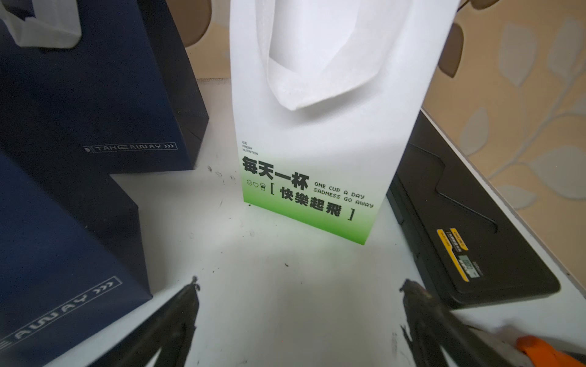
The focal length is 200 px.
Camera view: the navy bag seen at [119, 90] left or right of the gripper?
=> Left.
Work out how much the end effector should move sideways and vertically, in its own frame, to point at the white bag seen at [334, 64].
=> Right by 1.8 cm / up by 9.0 cm.
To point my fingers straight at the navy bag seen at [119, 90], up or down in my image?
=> Up.
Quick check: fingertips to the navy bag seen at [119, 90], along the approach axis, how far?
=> Around 12.7 cm.
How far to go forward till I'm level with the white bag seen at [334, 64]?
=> Around 5.8 cm.
